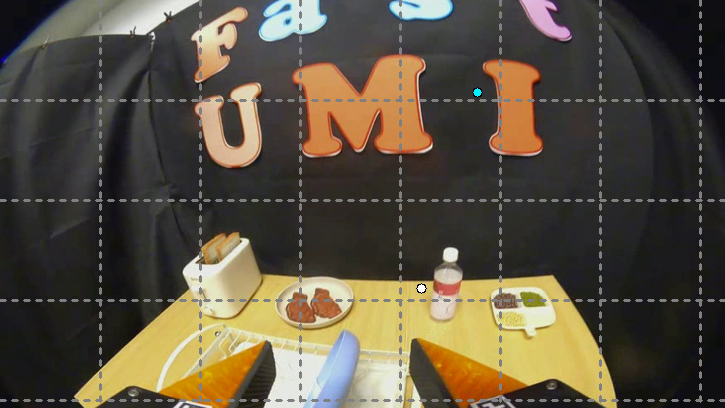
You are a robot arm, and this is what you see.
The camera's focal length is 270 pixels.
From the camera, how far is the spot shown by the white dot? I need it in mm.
646 millimeters
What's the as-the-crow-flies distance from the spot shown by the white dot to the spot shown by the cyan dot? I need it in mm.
581 millimeters
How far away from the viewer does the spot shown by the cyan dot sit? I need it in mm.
578 millimeters
